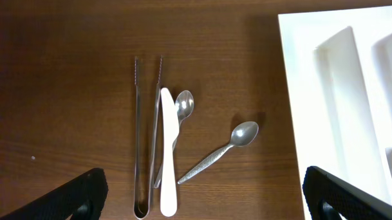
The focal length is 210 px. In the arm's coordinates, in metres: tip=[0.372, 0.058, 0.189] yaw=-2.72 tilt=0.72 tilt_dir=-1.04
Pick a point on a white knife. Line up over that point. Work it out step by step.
White knife: pixel (167, 156)
Spot straight below the gripper: (218, 166)
Gap right in the image ~ -0.071 m
Gap up in the image ~ 0.012 m
Image right, in the arm's axes = (cos(yaw), sin(yaw)) = (cos(-2.72), sin(-2.72)) = (-0.912, -0.409)
Image up, in the arm's axes = (-sin(yaw), cos(yaw)) = (0.409, -0.912)
Move = gap right * image right + gap up * image up = -0.071 * (-0.912, -0.409) + 0.012 * (0.409, -0.912) = (0.070, 0.018) m
Goal = tip + move = (0.372, 0.058) + (0.070, 0.018) = (0.442, 0.076) m
Distance to move = sqrt(0.070**2 + 0.018**2) = 0.072 m
Lined up before moving (within 0.02 m)? 0.072 >= 0.02, so no
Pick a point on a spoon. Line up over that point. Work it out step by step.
Spoon: pixel (184, 104)
Spot straight below the gripper: (218, 166)
Gap right in the image ~ -0.047 m
Gap up in the image ~ 0.084 m
Image right, in the arm's axes = (cos(yaw), sin(yaw)) = (cos(-2.72), sin(-2.72)) = (-0.912, -0.409)
Image up, in the arm's axes = (-sin(yaw), cos(yaw)) = (0.409, -0.912)
Move = gap right * image right + gap up * image up = -0.047 * (-0.912, -0.409) + 0.084 * (0.409, -0.912) = (0.077, -0.057) m
Goal = tip + move = (0.372, 0.058) + (0.077, -0.057) = (0.449, 0.001) m
Distance to move = sqrt(0.077**2 + (-0.057)**2) = 0.096 m
Lined up before moving (within 0.02 m)? 0.096 >= 0.02, so no
